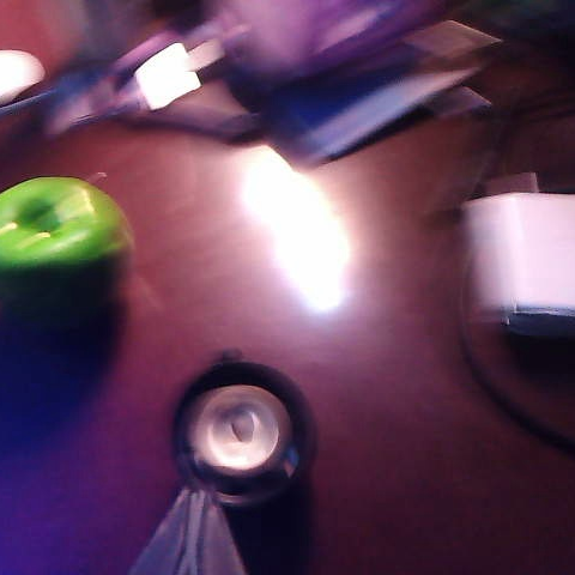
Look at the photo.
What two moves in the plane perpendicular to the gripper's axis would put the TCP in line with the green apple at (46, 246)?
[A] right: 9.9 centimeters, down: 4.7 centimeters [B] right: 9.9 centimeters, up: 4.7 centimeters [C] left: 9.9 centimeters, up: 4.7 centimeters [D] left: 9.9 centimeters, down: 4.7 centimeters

[D] left: 9.9 centimeters, down: 4.7 centimeters

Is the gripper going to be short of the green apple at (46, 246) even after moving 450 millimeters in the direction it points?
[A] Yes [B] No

[B] No

